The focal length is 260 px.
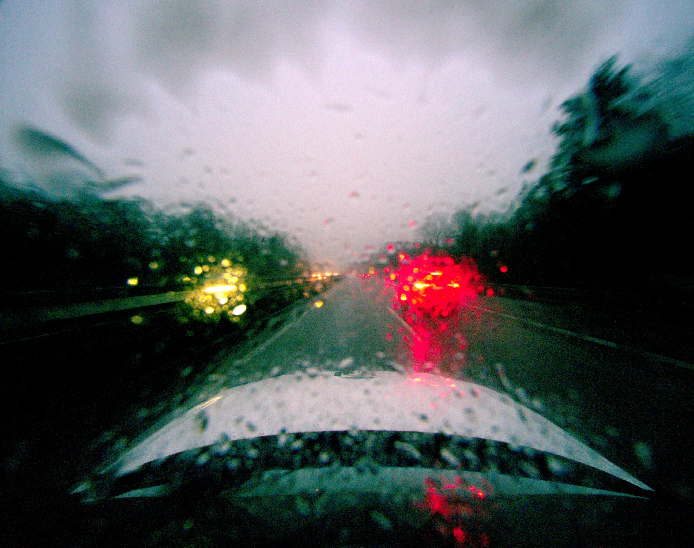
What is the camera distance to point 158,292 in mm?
5324

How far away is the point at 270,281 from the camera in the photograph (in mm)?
12240

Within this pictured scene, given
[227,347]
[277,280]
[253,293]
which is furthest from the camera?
[277,280]

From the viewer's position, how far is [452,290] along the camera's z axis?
29.4ft

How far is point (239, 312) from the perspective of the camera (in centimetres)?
948

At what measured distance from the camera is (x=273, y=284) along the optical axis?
1376 centimetres

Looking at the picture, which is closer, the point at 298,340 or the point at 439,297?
the point at 298,340

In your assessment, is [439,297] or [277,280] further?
[277,280]

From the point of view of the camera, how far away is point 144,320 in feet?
15.3

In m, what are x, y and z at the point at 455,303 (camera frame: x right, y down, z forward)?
(3.51, 1.04, 8.83)

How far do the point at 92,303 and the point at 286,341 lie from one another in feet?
11.0

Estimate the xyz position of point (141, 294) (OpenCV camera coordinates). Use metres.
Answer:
(-3.89, 0.40, 4.81)

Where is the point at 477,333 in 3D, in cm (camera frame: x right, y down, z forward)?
(302, 144, 625)

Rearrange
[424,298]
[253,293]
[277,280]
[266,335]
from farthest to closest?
[277,280], [253,293], [424,298], [266,335]

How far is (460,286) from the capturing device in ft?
29.3

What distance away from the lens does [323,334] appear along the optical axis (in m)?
6.54

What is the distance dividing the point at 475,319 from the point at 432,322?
151 cm

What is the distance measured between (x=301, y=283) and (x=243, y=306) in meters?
10.7

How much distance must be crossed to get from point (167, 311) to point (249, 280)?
452cm

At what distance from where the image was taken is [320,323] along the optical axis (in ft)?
26.5

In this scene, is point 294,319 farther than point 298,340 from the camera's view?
Yes

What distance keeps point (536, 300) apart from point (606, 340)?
862 cm

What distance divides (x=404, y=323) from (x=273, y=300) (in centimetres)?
784
